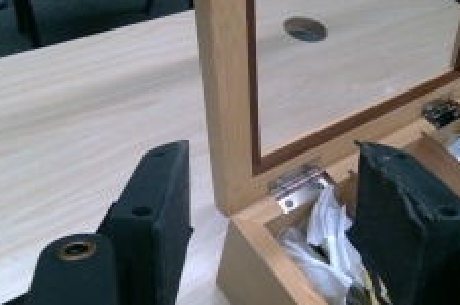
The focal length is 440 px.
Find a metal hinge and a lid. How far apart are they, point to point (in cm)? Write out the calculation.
Metal hinge: pixel (296, 188), depth ≈ 24.7 cm
Lid: pixel (363, 39), depth ≈ 24.5 cm
Difference across the image ≈ 9.1 cm
Depth difference = 24.7 - 24.5 = 0.2 cm
Distance = √(difference across the image² + depth difference²) = √(9.1² + 0.2²) = 9.1 cm
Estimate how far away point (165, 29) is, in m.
0.464
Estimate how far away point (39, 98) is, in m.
0.371
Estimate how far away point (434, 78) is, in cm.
30.6
